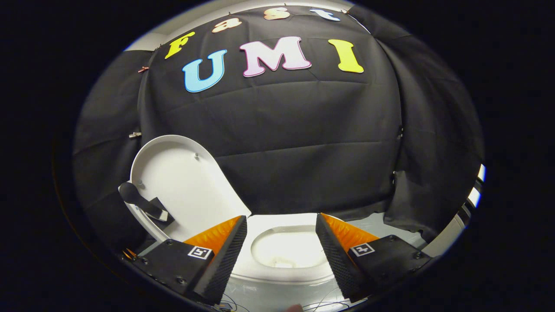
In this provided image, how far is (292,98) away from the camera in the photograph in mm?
641

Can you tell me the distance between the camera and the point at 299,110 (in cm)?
65.9

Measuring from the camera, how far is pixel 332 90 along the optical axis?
0.616 meters

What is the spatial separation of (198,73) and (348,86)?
87.6cm

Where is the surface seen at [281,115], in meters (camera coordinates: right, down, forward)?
(0.002, -0.262, 0.669)

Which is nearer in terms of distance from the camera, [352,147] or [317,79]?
[317,79]

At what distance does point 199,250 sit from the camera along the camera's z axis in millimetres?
67

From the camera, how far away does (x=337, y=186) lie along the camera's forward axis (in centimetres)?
77.6

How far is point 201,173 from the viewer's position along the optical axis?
1.360 ft

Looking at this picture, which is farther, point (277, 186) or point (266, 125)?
point (277, 186)

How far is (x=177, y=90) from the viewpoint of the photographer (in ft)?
2.017

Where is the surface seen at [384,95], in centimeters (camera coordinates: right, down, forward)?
(61.9, -45.3, 59.2)

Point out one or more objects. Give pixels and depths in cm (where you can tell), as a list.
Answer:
- bowl (286, 249)
- white toilet seat (282, 270)
- black cloth wall (303, 151): 72.2 cm
- light floor (381, 225): 67.0 cm
- white toilet lid (182, 186): 33.2 cm

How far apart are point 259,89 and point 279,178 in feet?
1.817

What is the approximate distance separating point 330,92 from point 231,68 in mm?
556

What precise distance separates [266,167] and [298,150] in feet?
0.645

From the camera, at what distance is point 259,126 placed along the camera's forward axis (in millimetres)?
688
